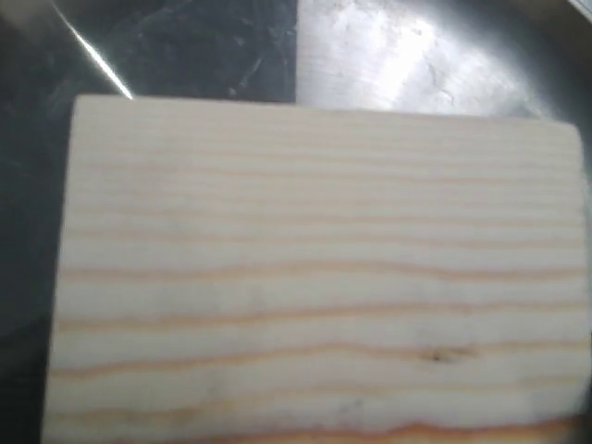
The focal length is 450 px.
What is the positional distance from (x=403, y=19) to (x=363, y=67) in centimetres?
2.2

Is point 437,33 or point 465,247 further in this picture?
point 437,33

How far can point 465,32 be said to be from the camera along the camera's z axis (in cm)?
15.5

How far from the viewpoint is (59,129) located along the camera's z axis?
5.48 inches

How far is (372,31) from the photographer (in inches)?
6.00

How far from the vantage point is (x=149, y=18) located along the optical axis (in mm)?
147

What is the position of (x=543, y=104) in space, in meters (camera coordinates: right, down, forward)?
(0.083, -0.033, 0.154)

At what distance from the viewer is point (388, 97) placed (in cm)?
15.0

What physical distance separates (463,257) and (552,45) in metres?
0.123

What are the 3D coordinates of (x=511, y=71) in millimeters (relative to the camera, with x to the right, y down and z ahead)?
(73, -44, 155)

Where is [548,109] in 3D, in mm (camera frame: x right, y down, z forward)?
(85, -31, 153)

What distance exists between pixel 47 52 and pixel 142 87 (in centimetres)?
3.0

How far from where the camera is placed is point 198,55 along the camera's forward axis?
0.147 meters

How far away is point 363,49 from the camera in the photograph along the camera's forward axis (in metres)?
0.151

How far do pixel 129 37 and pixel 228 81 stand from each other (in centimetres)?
3.3

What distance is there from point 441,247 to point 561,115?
116 millimetres

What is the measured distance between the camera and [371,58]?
0.496 ft

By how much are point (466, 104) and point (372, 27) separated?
0.041 m

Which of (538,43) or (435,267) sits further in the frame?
(538,43)

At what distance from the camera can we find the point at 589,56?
0.488ft

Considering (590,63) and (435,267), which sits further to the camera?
(590,63)
